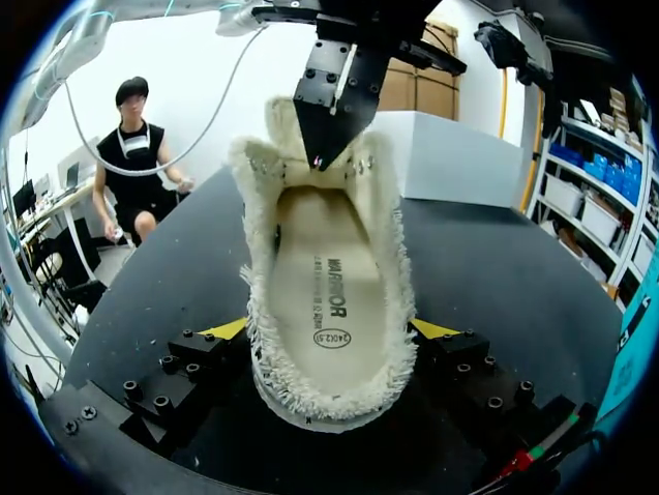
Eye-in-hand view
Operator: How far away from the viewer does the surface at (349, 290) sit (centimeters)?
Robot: 12.8cm
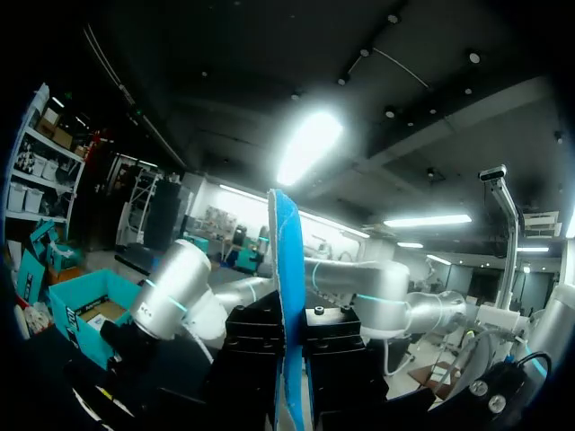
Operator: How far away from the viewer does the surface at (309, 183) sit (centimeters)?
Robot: 511.8cm
